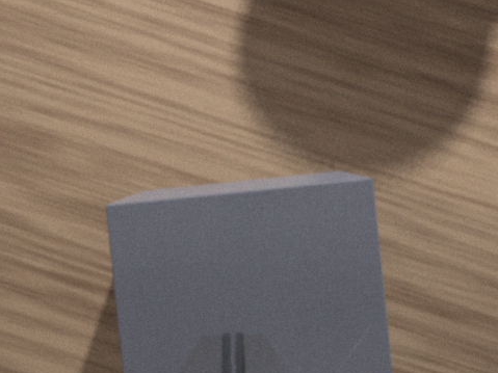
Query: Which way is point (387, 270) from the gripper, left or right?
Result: right
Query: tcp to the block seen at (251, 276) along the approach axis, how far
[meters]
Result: The block seen at (251, 276) is 0.038 m ahead.
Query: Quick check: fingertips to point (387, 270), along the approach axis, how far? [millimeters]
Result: About 96 mm, forward only.
